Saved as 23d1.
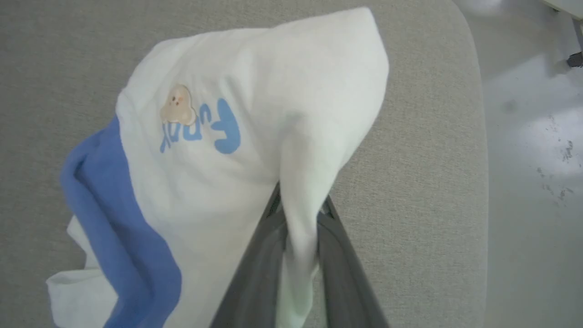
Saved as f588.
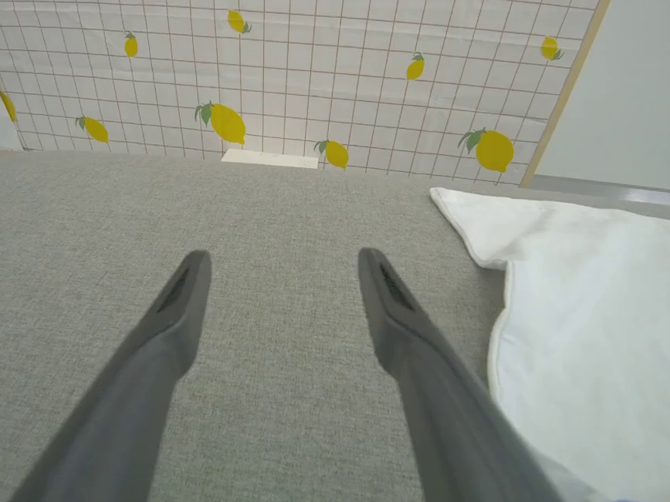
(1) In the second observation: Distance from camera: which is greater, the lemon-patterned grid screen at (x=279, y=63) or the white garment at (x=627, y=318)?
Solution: The lemon-patterned grid screen
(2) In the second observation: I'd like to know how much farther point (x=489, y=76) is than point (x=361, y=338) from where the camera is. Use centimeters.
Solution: 59.2 cm
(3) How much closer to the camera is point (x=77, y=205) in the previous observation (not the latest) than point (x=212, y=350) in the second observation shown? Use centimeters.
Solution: 5.7 cm
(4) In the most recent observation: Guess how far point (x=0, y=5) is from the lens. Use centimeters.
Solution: 67.6 cm
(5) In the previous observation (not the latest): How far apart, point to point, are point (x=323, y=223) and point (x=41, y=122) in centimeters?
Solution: 20.6 cm
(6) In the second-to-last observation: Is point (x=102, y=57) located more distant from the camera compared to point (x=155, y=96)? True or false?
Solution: True
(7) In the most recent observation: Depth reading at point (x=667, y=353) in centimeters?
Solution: 22.8 cm
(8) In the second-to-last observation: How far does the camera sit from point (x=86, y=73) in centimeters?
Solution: 15.8 cm
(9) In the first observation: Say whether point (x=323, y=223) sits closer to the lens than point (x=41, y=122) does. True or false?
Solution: True
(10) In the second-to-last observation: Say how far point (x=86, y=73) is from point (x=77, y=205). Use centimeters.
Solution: 10.1 cm
